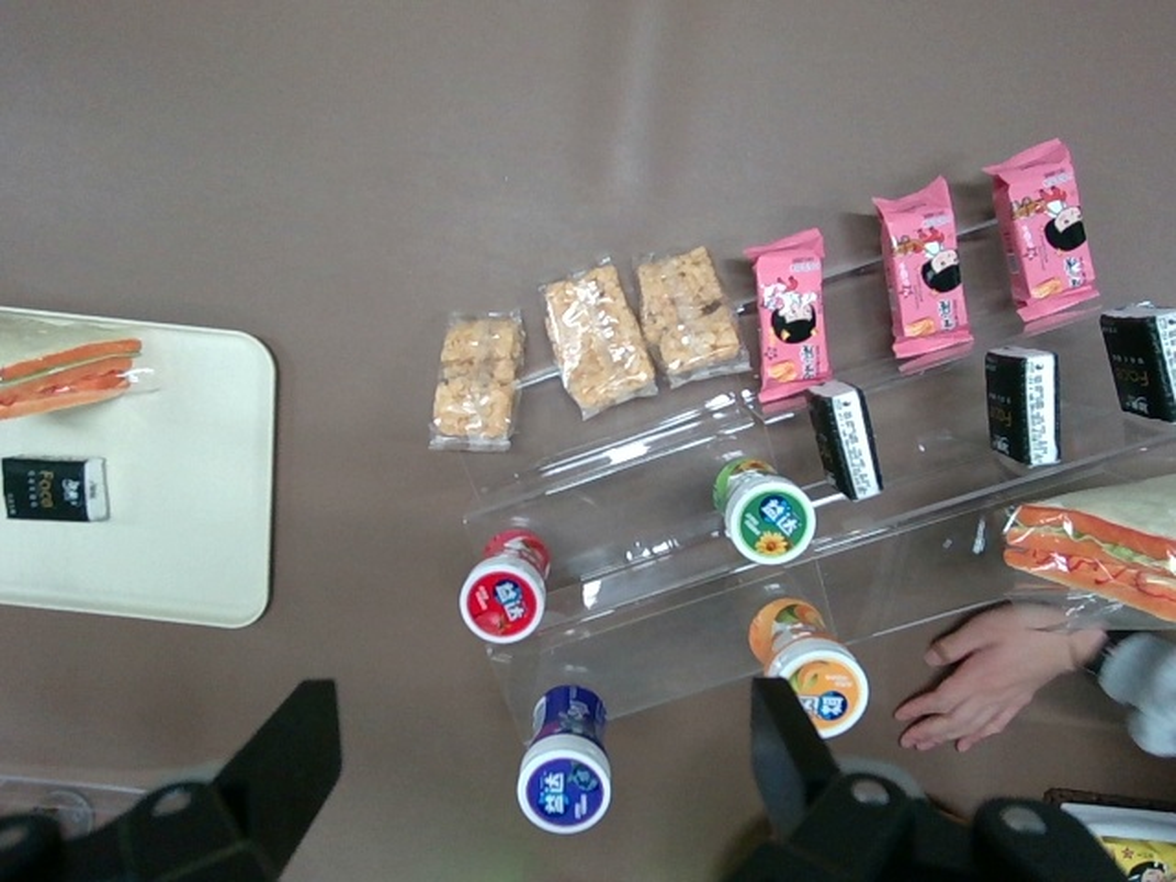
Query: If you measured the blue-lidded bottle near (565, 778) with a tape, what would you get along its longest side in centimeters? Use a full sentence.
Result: Based on the photo, the length of the blue-lidded bottle near (565, 778) is estimated at 9.3 cm.
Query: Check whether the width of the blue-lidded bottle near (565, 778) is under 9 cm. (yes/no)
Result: yes
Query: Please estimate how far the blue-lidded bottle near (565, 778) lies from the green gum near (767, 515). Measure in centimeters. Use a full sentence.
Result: The green gum near (767, 515) lies at a distance from the blue-lidded bottle near (565, 778) of about 20.0 cm.
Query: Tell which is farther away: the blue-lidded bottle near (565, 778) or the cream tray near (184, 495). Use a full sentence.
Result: As for the blue-lidded bottle near (565, 778) and the cream tray near (184, 495), the farther away is the cream tray.
